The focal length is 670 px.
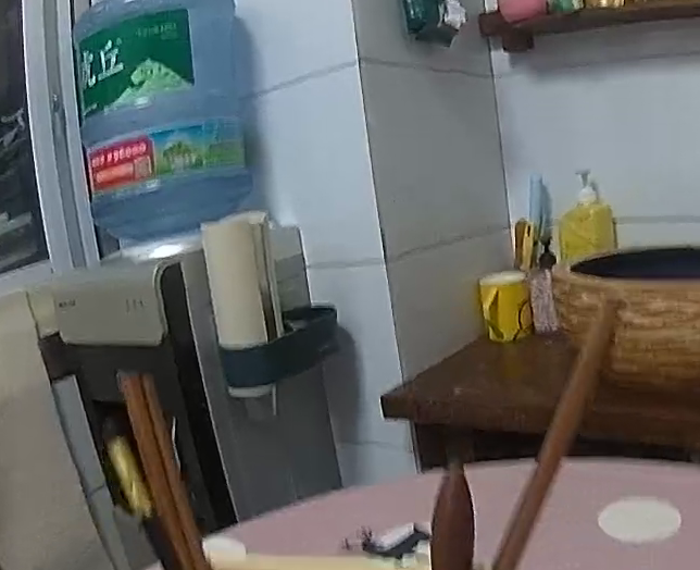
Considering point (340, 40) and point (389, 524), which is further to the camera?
point (340, 40)

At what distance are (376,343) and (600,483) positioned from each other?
0.509 meters

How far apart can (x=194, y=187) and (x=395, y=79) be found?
339mm

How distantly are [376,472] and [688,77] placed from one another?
0.866 m

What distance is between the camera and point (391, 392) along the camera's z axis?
0.966 m

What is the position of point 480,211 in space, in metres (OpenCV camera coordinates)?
(0.231, -0.136, 1.195)

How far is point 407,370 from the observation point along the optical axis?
1.019 m

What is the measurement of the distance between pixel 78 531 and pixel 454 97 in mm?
999

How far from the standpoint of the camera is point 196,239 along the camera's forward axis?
951 mm

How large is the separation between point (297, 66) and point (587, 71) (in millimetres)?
515

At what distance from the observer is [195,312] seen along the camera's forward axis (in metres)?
0.902

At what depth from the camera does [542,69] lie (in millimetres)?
1181

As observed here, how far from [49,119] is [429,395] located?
0.842 metres

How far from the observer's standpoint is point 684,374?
0.721 meters

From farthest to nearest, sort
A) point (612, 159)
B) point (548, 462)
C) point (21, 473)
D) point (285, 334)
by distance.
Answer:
point (612, 159)
point (21, 473)
point (285, 334)
point (548, 462)

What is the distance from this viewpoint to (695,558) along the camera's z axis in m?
0.415

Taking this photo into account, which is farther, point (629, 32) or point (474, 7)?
point (474, 7)

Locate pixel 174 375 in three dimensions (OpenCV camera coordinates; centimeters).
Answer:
(-24.1, 11.4, 88.8)

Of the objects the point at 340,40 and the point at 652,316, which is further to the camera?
the point at 340,40

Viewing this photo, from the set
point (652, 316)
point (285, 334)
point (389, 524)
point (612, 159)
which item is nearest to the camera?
point (389, 524)

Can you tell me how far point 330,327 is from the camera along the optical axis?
991mm

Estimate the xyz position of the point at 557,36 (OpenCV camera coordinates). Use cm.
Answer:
(35.6, -47.8, 115.1)

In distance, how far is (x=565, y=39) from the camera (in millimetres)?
1140
